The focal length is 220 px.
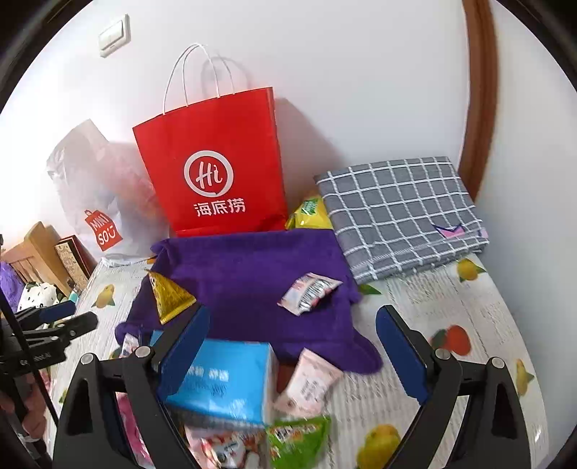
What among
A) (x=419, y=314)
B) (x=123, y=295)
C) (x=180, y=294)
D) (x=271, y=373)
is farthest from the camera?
(x=123, y=295)

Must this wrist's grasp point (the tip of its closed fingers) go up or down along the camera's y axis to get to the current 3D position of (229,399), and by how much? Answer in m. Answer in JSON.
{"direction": "down", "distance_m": 0.110}

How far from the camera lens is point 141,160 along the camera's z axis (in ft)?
1.289

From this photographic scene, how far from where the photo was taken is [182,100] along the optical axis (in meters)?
0.331

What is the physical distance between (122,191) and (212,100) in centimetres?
23.3

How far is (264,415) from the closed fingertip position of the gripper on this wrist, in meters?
0.130

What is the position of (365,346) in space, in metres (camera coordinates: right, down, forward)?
(0.087, 0.122, 0.240)

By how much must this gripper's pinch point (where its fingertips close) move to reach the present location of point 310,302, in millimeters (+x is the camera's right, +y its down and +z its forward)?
(21, 37, 152)

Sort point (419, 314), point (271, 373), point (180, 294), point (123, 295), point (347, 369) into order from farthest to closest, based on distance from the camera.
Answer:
point (123, 295), point (180, 294), point (419, 314), point (347, 369), point (271, 373)

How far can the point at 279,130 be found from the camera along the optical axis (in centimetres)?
39.5

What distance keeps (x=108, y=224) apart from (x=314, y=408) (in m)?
0.469

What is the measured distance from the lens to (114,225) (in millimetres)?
330

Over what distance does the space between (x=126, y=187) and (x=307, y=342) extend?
40.3cm

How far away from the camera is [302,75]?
1.066 feet

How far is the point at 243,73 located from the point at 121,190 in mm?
310

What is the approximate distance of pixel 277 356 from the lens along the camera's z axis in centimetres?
24.0

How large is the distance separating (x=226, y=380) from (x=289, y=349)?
0.264 ft

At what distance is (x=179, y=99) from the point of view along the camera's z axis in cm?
32.7

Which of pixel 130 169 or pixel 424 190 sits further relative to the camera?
pixel 424 190

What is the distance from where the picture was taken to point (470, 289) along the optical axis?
0.288 metres

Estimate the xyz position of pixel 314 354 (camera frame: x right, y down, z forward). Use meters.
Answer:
(0.024, 0.123, 0.230)

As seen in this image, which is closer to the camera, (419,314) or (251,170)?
(419,314)

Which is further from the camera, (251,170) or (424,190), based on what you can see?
(424,190)

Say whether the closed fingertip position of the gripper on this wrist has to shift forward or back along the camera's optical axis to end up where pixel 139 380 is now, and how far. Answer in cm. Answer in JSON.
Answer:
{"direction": "back", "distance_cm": 8.0}

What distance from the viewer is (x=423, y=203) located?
0.387m

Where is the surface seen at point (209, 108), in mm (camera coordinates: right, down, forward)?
(-119, -194, 254)

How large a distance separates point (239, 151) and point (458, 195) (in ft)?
1.502
